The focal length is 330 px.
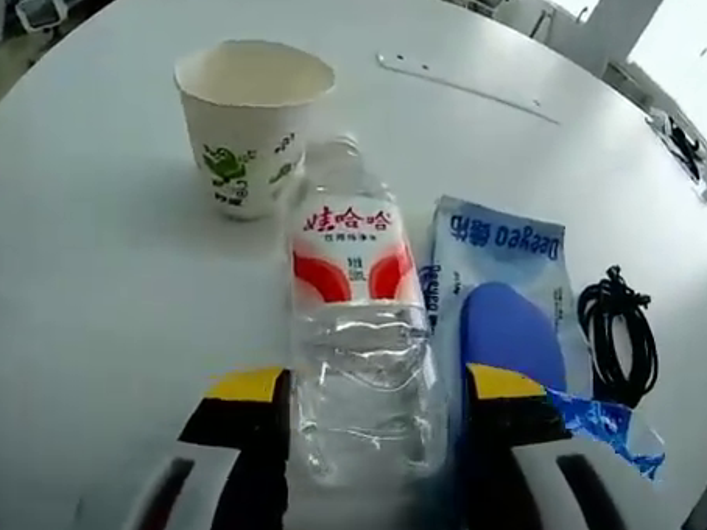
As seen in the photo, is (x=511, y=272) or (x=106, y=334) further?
(x=511, y=272)

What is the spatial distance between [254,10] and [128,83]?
0.777ft

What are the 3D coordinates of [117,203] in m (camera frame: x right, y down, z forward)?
(-0.146, -0.032, 0.161)

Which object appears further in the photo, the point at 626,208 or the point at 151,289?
the point at 626,208

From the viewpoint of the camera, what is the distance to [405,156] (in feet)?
0.794

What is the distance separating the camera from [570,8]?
1.933 meters

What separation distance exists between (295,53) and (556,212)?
25.9cm

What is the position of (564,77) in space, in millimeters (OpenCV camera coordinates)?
(516, -448, 584)

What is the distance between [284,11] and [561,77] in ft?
2.118

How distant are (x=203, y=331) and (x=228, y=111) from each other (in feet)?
0.326

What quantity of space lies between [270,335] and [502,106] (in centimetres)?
37.7

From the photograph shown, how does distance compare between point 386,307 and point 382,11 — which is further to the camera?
point 382,11

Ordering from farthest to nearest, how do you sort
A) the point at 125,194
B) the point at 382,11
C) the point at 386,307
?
1. the point at 382,11
2. the point at 125,194
3. the point at 386,307

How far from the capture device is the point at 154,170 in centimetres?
18.0

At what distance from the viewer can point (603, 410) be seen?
0.476ft

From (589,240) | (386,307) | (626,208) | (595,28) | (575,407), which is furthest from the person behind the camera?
(595,28)

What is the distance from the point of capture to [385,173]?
0.741ft

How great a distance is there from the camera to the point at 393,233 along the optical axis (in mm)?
124

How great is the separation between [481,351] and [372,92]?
0.246m

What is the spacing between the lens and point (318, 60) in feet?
0.452

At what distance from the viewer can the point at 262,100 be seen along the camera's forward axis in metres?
0.153

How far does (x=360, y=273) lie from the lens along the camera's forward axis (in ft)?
0.381

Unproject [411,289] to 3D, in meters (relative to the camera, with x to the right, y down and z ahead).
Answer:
(0.021, 0.009, 0.118)
